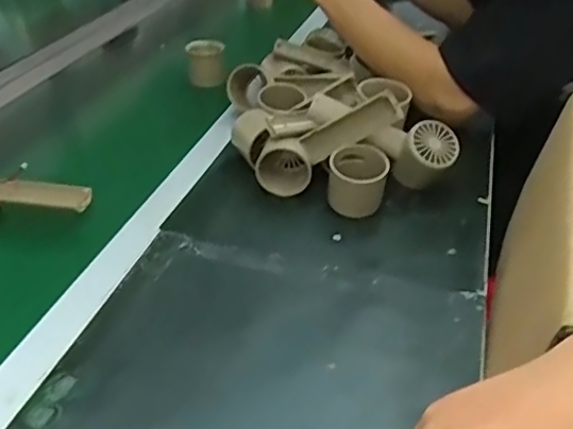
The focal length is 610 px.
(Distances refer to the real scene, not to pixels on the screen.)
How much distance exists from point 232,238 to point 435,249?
194 mm

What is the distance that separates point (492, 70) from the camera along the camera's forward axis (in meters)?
0.846

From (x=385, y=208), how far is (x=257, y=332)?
0.214 meters

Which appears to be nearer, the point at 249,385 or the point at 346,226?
the point at 249,385

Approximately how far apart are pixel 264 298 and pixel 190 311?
0.062 meters

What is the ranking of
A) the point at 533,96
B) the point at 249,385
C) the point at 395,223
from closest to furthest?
the point at 249,385 < the point at 395,223 < the point at 533,96

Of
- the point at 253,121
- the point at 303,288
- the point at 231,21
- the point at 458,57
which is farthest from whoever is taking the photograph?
the point at 231,21

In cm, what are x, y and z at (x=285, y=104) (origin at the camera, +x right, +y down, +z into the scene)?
(-0.1, -13.7, 76.5)

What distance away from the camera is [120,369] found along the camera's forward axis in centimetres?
45.2

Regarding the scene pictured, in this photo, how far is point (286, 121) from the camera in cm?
65.8

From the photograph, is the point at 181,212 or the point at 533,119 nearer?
the point at 181,212

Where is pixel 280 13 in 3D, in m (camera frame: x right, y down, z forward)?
(-0.012, -0.375, 1.144)

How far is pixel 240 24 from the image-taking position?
3.980 ft

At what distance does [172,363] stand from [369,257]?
0.698ft

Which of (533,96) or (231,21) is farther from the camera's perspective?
(231,21)

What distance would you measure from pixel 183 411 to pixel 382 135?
0.359m

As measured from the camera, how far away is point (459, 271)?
1.829 feet

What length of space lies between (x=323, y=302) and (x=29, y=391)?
23.4 centimetres

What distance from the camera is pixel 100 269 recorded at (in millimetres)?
551

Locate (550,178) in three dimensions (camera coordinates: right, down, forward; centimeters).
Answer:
(22.9, -3.1, 53.3)

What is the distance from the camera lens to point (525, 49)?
0.720 metres

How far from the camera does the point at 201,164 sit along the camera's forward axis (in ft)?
2.266

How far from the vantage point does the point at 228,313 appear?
0.500 m
